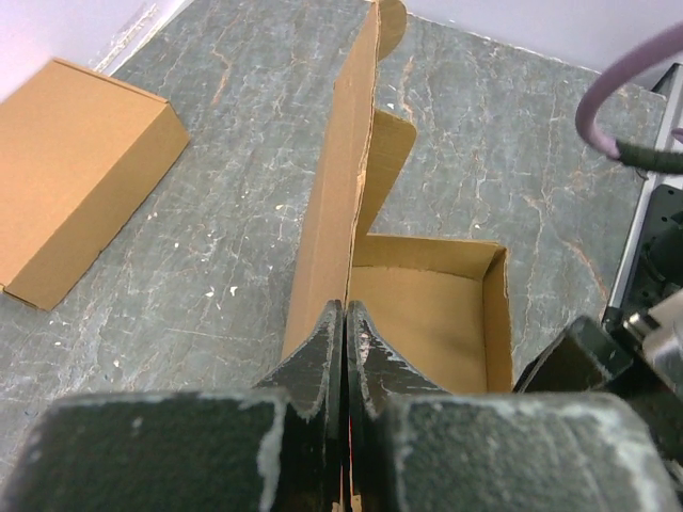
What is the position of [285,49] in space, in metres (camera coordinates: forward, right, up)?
(0.604, -0.091, 0.300)

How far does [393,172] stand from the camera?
0.291 meters

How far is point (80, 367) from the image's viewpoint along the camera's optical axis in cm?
40.8

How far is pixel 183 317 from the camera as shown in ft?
1.408

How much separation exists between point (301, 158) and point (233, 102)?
0.137m

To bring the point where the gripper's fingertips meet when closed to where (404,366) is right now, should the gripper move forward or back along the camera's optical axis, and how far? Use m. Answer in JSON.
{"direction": "back", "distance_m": 0.061}

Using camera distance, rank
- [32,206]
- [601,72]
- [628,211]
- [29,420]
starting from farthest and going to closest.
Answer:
[601,72]
[628,211]
[32,206]
[29,420]

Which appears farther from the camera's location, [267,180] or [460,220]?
[267,180]

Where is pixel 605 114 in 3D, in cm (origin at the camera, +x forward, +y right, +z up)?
(53.7, 33.6, 18.3)

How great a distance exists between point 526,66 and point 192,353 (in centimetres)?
56.8

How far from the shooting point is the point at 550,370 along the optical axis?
168 mm

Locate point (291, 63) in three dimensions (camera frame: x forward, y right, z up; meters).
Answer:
(0.591, -0.080, 0.274)

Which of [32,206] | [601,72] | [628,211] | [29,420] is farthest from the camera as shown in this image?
[601,72]

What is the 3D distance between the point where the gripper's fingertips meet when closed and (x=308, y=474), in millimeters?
93

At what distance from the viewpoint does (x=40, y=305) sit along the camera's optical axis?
418 mm

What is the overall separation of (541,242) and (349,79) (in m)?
0.340

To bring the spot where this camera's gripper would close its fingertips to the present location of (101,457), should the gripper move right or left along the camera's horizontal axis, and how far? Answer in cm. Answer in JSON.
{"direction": "left", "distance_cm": 1.6}

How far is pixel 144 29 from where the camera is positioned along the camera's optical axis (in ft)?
2.042

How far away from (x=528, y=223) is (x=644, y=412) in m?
0.341

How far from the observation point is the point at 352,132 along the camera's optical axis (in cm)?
18.0

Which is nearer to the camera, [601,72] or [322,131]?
[322,131]

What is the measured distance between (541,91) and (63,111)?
0.596m

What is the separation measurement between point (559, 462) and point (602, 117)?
624mm

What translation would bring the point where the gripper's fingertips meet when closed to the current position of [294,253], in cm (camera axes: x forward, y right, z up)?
(30.9, -5.7, 2.1)

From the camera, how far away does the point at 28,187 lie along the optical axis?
0.427 m

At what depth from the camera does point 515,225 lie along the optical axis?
46.7 cm

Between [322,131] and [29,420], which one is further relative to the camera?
[322,131]
